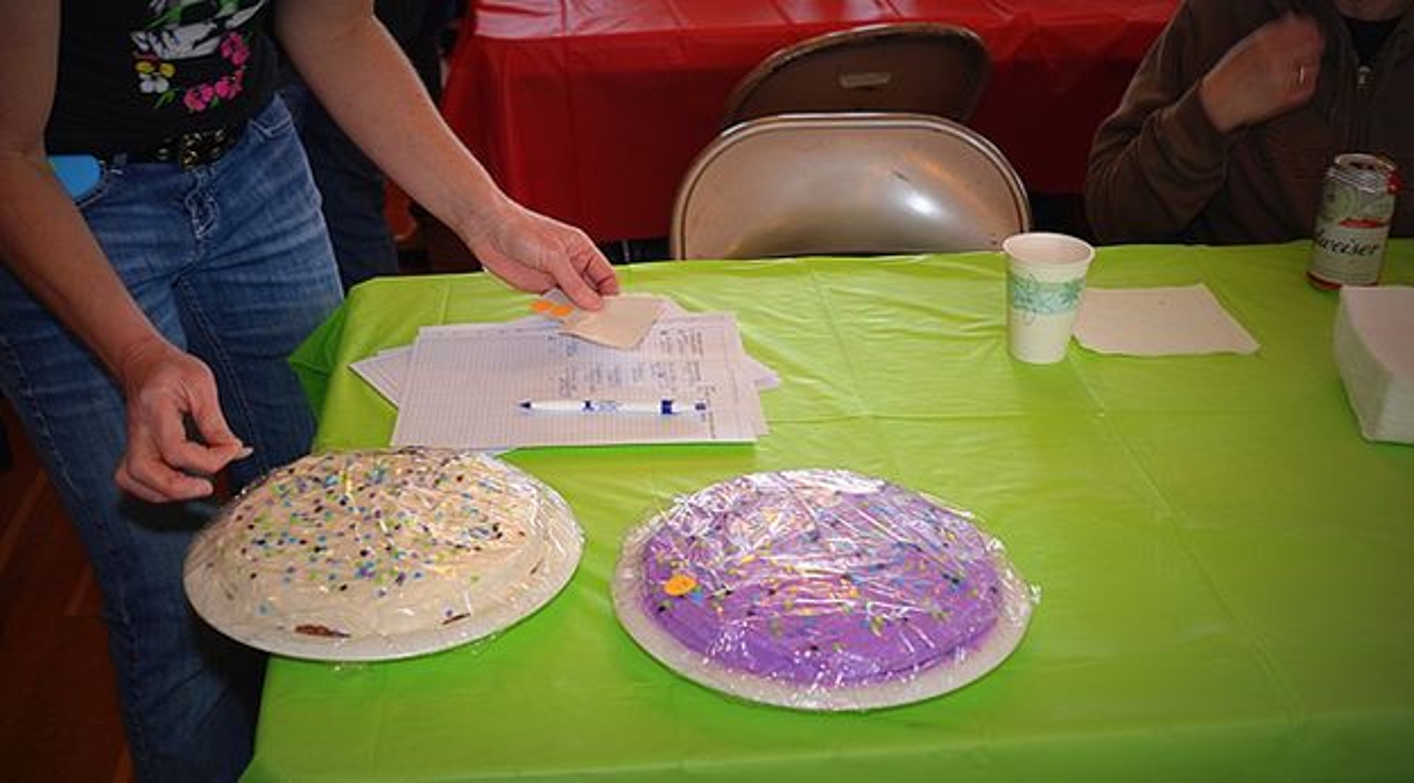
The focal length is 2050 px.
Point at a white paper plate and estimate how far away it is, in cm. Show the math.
Pixel: (406, 641)
Endpoints: (202, 614), (578, 564)
Span in the image = √((578 − 202)² + (614 − 564)²) = 379 px
Actual span ≈ 26.0 cm
Distance from the camera = focal length × actual span / span in the image = 2050 × 26.0 / 379 = 140.6 cm
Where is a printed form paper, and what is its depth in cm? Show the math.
Pixel: (566, 365)
Endpoints: (399, 392), (752, 379)
Span in the image = √((752 − 399)² + (392 − 379)²) = 353 px
Actual span ≈ 30.2 cm
Distance from the camera = focal length × actual span / span in the image = 2050 × 30.2 / 353 = 175.4 cm
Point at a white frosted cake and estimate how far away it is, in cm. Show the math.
Pixel: (381, 553)
Endpoints: (186, 575), (580, 535)
Span in the image = √((580 − 186)² + (575 − 535)²) = 396 px
Actual span ≈ 27.6 cm
Distance from the camera = focal length × actual span / span in the image = 2050 × 27.6 / 396 = 142.9 cm
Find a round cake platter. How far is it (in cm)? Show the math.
Pixel: (768, 548)
Endpoints: (614, 580), (1021, 634)
Span in the image = √((1021 − 614)² + (634 − 580)²) = 411 px
Actual span ≈ 27.6 cm
Distance from the camera = focal length × actual span / span in the image = 2050 × 27.6 / 411 = 137.7 cm
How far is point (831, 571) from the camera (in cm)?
142.9
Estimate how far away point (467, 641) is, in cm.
139.0
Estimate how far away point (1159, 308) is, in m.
1.908
